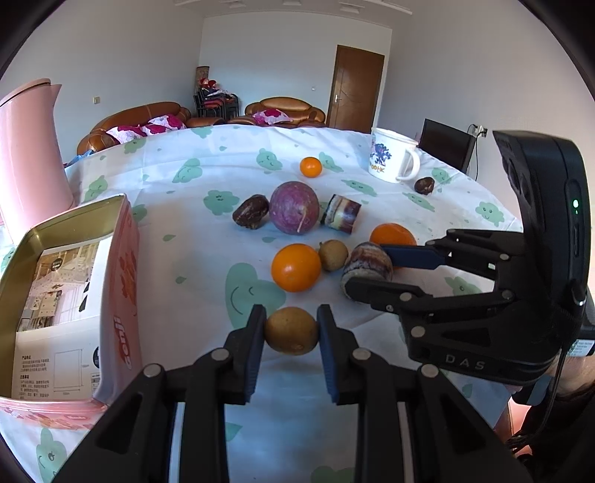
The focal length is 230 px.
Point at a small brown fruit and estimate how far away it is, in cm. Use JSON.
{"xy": [290, 329], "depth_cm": 10.1}
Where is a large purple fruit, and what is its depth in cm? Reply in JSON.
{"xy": [294, 207], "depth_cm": 19.5}
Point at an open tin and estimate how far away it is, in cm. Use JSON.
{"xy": [122, 267], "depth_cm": 12.9}
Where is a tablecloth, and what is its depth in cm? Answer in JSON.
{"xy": [194, 240], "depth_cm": 20.3}
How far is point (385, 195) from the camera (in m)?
0.341
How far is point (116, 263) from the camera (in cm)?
11.8
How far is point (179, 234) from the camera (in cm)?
20.8
